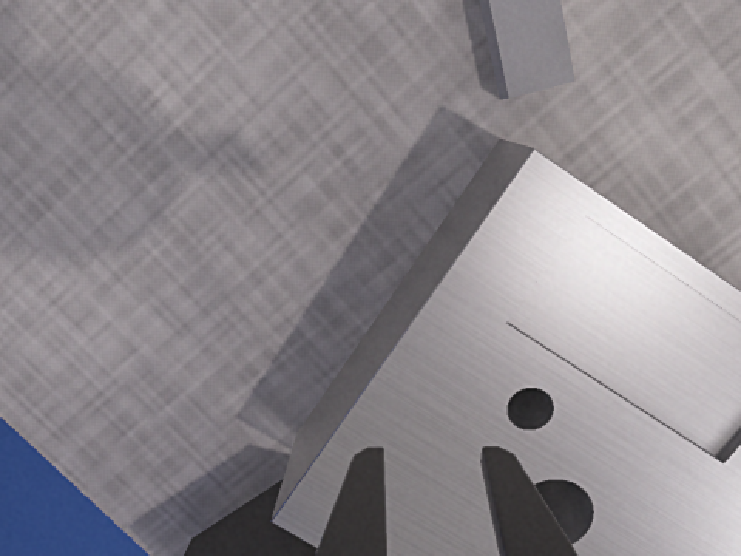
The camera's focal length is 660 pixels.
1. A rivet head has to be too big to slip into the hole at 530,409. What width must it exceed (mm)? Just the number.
18
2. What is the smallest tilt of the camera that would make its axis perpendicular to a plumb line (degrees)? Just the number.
75
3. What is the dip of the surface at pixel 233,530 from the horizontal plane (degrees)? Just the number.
90
